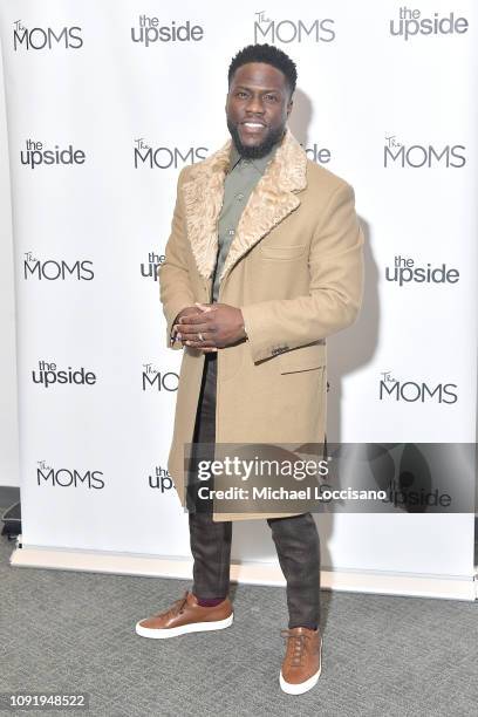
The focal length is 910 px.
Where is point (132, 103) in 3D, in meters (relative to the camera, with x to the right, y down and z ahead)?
(-0.35, -0.83, 2.97)

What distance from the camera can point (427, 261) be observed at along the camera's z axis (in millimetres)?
2914

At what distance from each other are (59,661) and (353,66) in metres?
1.99

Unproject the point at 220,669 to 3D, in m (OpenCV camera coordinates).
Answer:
(-0.05, 0.88, 2.59)

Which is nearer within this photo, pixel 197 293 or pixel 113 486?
pixel 197 293

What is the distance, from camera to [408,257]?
292cm

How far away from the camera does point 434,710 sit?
2389mm

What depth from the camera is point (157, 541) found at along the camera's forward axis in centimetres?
329

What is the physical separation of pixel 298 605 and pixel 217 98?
158 cm

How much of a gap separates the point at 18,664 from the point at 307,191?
5.08 feet

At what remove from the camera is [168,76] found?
2.94m

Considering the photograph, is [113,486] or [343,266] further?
[113,486]

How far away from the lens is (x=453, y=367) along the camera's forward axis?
2.97 m

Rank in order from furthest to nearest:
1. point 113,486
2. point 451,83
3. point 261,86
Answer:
point 113,486
point 451,83
point 261,86

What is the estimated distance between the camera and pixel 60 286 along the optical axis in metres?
3.15

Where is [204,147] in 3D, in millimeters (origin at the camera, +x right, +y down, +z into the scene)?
(-112, -686, 2963)

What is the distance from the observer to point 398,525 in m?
3.12

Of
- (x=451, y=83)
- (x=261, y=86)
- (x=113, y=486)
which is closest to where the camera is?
(x=261, y=86)

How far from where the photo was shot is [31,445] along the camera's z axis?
3311 millimetres

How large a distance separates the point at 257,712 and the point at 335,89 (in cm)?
185

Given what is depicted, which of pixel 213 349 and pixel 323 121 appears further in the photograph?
pixel 323 121

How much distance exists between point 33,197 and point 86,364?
1.97 ft

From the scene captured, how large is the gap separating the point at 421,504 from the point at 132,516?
3.35 feet
